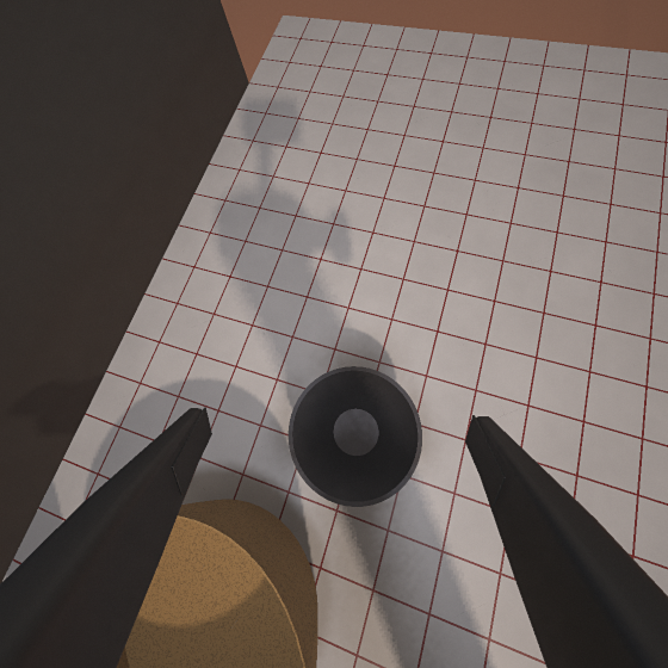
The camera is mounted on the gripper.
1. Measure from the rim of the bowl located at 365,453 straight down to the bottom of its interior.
about 4 cm
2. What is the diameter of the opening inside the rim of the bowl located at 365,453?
about 10 cm
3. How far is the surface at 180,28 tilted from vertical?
about 0 deg
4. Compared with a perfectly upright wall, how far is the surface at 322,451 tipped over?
about 34 deg
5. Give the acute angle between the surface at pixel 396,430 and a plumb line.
about 34 deg
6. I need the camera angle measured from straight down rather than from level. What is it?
about 17 deg
